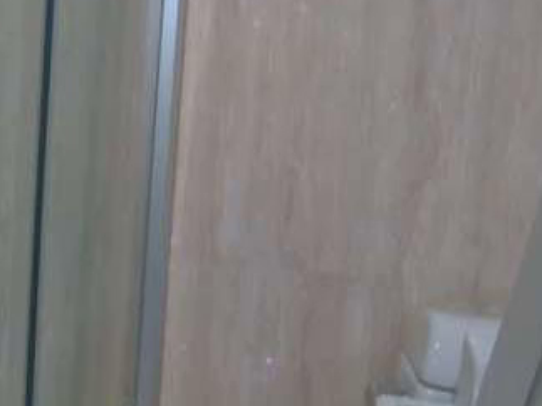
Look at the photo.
Query: If I'm looking through this camera, how far away is the spot at pixel (368, 131) (cm)? Roughly is fine. Format: JSON
Result: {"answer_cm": 84}
Query: I'd like the distance from the camera to the spot at pixel (287, 363). (in cm) Roughly is fine. Format: JSON
Result: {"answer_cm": 83}
Query: Range to the spot at pixel (183, 62) (cm)? Roughly is fine. Format: JSON
Result: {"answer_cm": 85}
Query: From the camera, how far is the spot at pixel (537, 109) (cm)? Roughly is fine. Format: JSON
Result: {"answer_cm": 84}
Query: Estimate the camera's range to the spot at pixel (406, 108). (in cm) Roughly is fine. Format: JSON
Result: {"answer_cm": 84}
Query: Where along the depth axis is the spot at pixel (521, 49), counting from the camera (cm)? Roughly is fine. Format: JSON
Result: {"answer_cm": 84}
